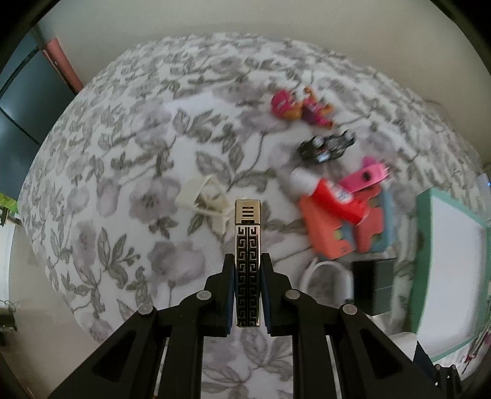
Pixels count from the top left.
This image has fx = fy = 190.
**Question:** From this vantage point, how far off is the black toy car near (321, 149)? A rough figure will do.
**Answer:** It's about 17 centimetres away.

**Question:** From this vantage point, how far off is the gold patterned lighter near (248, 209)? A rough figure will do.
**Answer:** It's about 11 centimetres away.

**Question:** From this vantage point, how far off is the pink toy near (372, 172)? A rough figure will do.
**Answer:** It's about 13 centimetres away.

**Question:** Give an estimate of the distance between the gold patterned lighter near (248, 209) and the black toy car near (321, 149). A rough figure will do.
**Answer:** Close to 11 centimetres.

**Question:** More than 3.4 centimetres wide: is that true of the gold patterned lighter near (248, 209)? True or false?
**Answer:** false

